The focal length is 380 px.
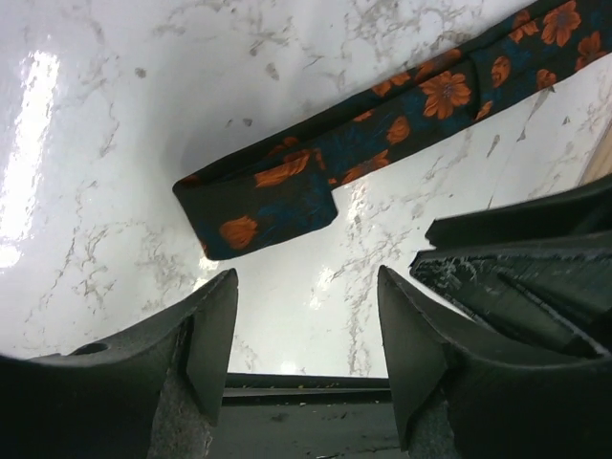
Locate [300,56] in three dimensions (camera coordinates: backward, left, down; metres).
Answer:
(-0.233, 0.007, -0.109)

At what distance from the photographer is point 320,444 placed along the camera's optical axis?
14.30 inches

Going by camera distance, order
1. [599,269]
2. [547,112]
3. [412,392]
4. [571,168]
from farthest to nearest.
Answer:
[571,168] → [547,112] → [599,269] → [412,392]

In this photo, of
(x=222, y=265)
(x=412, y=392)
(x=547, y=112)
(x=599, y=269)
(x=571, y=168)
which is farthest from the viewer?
(x=571, y=168)

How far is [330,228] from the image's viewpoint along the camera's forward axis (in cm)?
28.6

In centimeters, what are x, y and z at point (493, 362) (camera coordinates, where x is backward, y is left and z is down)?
(-6.1, -3.0, 2.2)

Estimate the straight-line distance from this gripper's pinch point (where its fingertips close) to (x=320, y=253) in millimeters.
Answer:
142

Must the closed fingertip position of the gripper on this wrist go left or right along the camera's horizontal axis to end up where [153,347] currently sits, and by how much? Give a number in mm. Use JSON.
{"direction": "left", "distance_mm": 30}

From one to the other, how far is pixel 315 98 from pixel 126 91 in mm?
112

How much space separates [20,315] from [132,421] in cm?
20.5

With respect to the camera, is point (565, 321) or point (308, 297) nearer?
point (565, 321)

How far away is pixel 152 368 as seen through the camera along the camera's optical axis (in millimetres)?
71

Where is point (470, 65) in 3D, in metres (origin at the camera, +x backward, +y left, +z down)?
(-0.273, -0.117, -0.121)

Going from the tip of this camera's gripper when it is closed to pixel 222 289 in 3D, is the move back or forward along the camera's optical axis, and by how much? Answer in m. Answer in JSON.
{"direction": "back", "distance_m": 0.025}

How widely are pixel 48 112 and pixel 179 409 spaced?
0.177 metres

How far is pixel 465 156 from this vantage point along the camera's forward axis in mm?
321

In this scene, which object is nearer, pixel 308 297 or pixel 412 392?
pixel 412 392

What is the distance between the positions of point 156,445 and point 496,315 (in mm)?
133

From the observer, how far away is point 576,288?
0.439 ft

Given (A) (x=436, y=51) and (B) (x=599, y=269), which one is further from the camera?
(A) (x=436, y=51)

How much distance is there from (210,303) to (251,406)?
0.783ft

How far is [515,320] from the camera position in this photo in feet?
0.489

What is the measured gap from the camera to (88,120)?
19.7 centimetres

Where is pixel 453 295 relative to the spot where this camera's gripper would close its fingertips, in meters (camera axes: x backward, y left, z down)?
(-0.010, -0.062, 0.009)

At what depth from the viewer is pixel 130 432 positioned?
65mm

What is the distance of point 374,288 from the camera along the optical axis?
1.077 feet

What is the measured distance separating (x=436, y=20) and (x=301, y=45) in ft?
0.351
